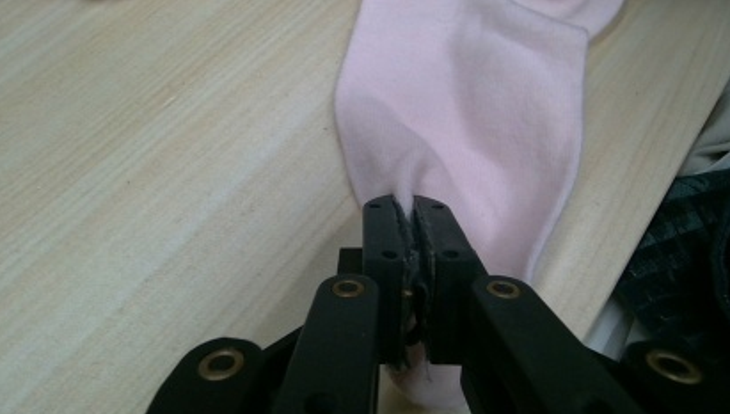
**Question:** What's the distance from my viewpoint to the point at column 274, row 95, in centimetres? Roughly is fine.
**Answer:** 13 cm.

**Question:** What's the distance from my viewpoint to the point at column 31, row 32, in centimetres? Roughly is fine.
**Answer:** 14 cm.

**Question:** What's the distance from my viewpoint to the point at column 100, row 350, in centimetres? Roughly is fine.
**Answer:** 10 cm.

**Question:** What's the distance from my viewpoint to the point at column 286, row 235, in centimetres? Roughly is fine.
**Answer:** 12 cm.

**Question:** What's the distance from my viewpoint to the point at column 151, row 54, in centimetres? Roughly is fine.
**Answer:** 14 cm.

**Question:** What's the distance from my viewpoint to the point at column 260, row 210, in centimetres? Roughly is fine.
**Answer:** 12 cm.

